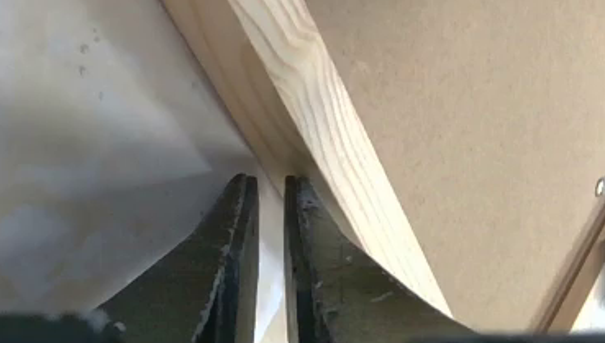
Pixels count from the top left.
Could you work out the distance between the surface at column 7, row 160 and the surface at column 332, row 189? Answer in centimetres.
6.3 cm
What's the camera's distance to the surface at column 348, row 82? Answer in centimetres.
16.4 cm
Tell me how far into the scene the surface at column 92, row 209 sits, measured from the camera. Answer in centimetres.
12.8 cm
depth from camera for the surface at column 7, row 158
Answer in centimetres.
11.4 cm
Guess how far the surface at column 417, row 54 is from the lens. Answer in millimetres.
179 mm
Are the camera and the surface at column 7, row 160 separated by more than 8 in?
No
